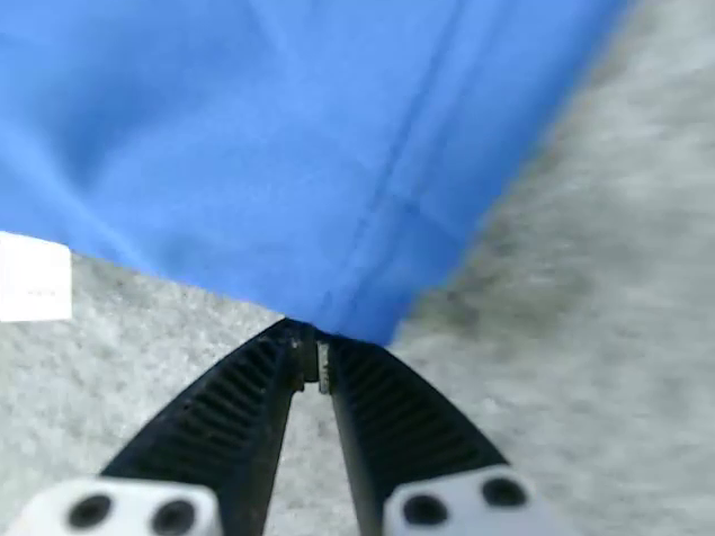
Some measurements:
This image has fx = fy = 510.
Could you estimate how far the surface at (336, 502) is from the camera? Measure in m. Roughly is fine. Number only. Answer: 0.18
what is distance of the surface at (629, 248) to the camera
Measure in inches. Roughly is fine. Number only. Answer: 5
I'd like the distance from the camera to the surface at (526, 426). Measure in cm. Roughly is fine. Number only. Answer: 15
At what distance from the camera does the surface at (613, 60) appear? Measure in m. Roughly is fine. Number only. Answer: 0.09
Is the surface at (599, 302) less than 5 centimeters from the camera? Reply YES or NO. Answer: NO.
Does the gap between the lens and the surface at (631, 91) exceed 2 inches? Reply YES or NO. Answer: YES.
